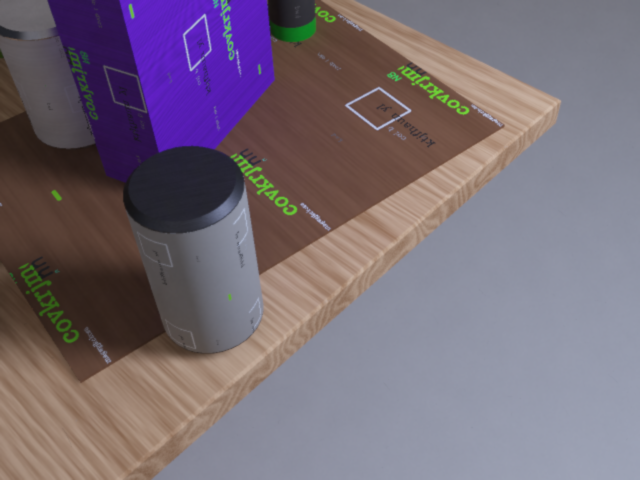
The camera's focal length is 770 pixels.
> How far into the scene is the can seen at (197,246), counting from the camera in cm? Roughly is fine. Spell it out.
Forty-one centimetres.
> Next: point (177,138) or point (491,381), which is closer to the camera?
Point (177,138).
> What's the range from the camera to point (242,101) in cm? Roughly is fine. Spell it out.
Sixty-three centimetres.
> Give an estimate of the distance between the can seen at (197,246) and point (139,114). [cm] Roughly is fine. Spell it out.
Sixteen centimetres.
> What depth would a depth sensor at the camera report for point (264,4) in cm? Roughly is fine. Spell it out.
Sixty-one centimetres.
> Checking: how far is point (227,438) from my camera right now in cm? Roughly is fine. Spell it out.
One hundred seventeen centimetres.
> please estimate depth for point (363,397)
[cm] Roughly is fine. Spell it out.
One hundred twenty-one centimetres.
